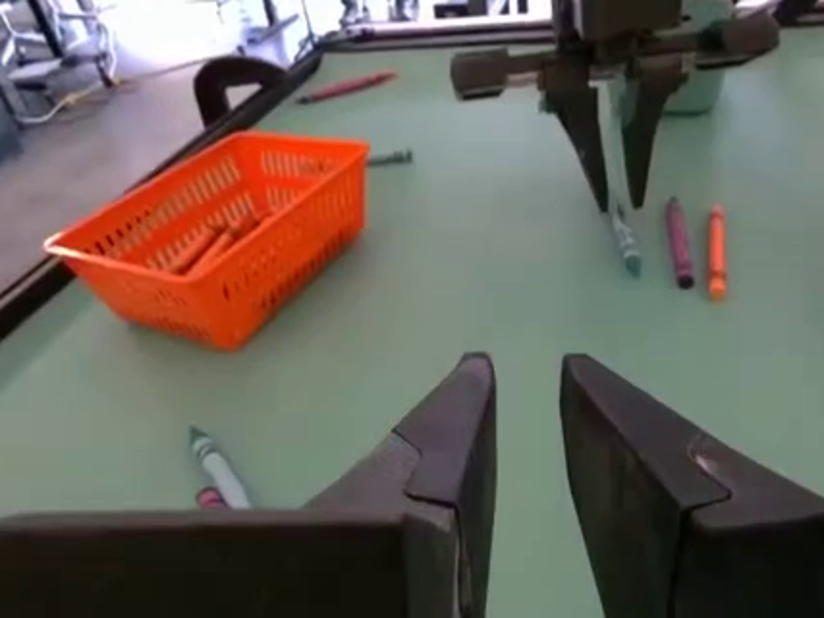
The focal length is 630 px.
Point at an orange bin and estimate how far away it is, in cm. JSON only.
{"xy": [280, 180], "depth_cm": 44.8}
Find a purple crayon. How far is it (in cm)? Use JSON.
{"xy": [676, 221], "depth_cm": 39.2}
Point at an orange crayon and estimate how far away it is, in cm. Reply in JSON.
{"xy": [718, 279], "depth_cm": 33.9}
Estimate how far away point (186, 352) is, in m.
0.352
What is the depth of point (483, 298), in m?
0.363
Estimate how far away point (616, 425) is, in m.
0.077
